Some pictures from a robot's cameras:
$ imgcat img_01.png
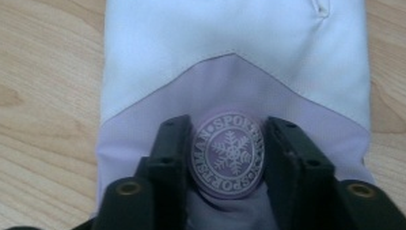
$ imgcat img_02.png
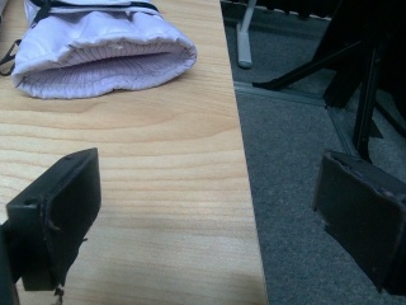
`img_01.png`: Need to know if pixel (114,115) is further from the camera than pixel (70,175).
No.

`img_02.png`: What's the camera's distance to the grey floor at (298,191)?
Around 98.0 centimetres.

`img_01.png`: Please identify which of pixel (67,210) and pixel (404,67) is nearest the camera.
Pixel (67,210).

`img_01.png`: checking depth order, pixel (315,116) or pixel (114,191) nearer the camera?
Pixel (114,191).

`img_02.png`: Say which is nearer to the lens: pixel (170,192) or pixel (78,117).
Pixel (170,192).

